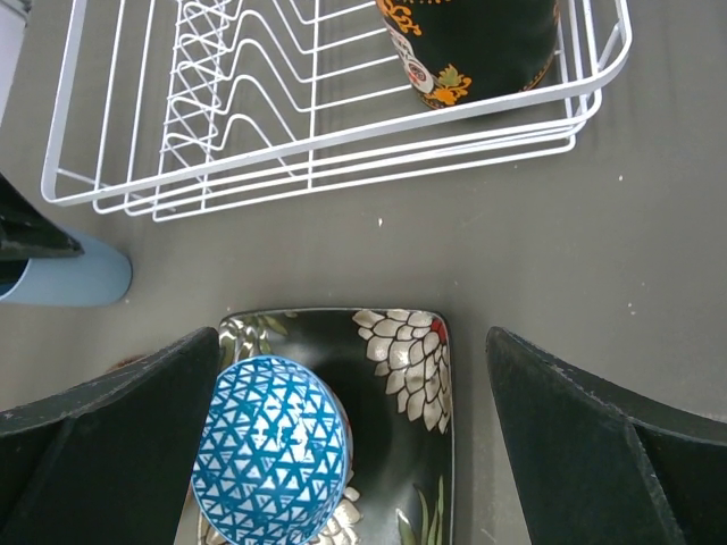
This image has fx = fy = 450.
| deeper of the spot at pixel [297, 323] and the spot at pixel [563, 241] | the spot at pixel [297, 323] |
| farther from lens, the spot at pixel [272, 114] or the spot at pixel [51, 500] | the spot at pixel [272, 114] |
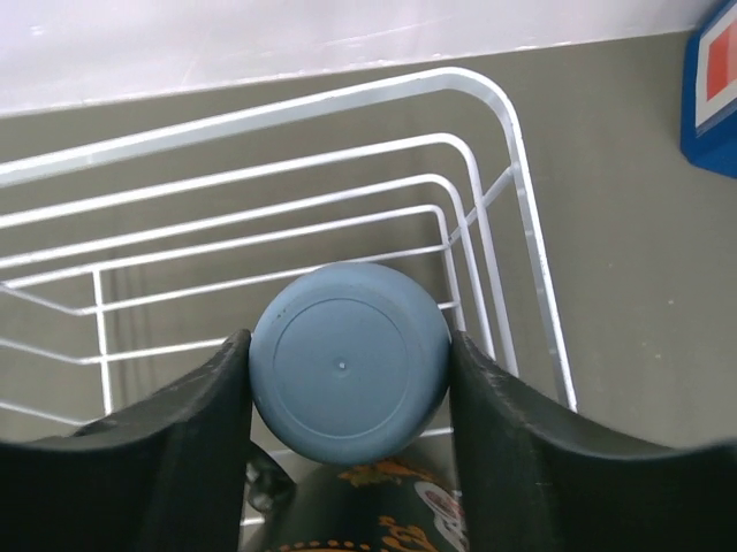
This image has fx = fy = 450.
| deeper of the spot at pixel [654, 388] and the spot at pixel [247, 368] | the spot at pixel [654, 388] |
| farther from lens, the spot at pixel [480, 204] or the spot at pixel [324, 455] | the spot at pixel [480, 204] |
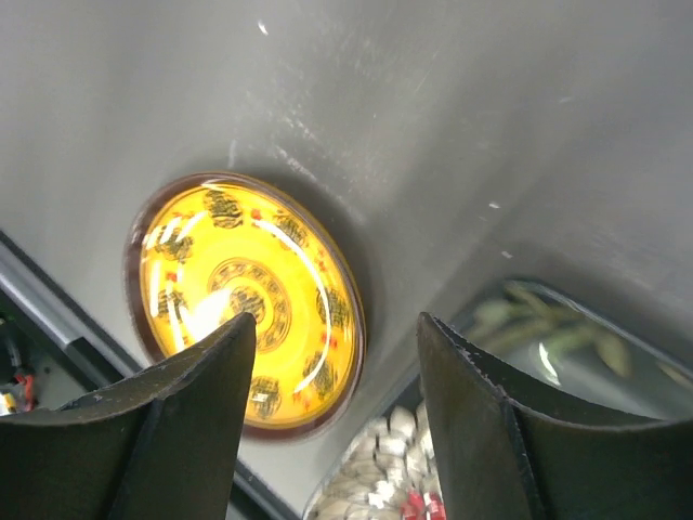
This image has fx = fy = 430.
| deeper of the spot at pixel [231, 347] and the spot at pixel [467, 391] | the spot at pixel [231, 347] |
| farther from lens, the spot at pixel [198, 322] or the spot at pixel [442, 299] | the spot at pixel [198, 322] |
